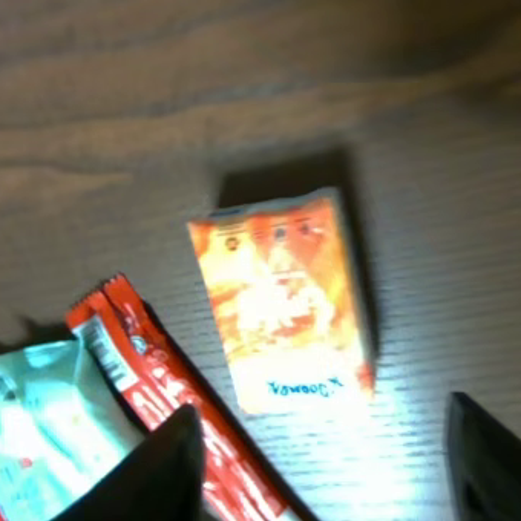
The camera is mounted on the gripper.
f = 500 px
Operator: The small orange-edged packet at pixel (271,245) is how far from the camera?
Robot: about 15.8 cm
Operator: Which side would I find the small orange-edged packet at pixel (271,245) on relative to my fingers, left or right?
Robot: left
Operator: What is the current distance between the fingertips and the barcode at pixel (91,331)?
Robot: about 14.4 cm
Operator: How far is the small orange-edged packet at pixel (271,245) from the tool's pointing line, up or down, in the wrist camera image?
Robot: 0.9 cm up
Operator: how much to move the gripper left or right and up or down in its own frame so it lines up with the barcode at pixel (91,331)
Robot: 9.2 cm left and 4.2 cm down
